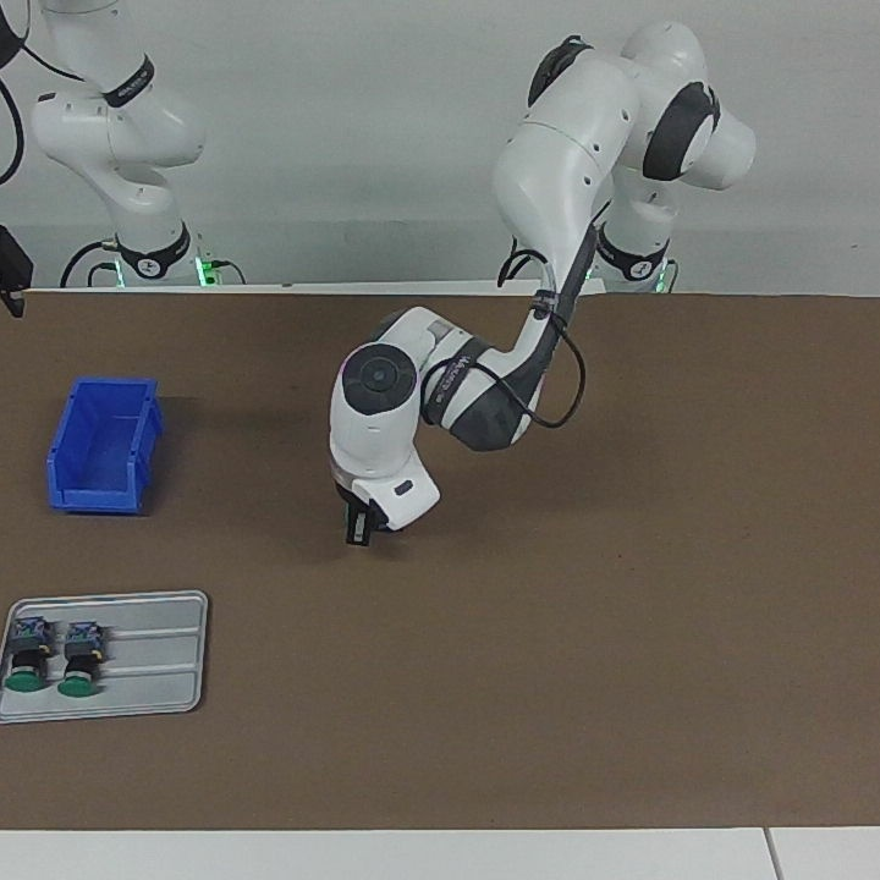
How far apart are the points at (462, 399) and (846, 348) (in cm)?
80.7
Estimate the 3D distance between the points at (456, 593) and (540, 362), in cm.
34.1
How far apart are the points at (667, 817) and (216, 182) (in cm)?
157.6
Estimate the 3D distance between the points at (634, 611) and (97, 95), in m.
1.016
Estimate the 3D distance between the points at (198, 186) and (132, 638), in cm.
123.9
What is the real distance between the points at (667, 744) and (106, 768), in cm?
61.6
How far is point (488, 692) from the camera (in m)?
0.866
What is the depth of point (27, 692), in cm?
85.0
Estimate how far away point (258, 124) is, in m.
1.662
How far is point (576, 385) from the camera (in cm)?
114.0
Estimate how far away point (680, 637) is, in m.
0.906
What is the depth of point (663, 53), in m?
0.874
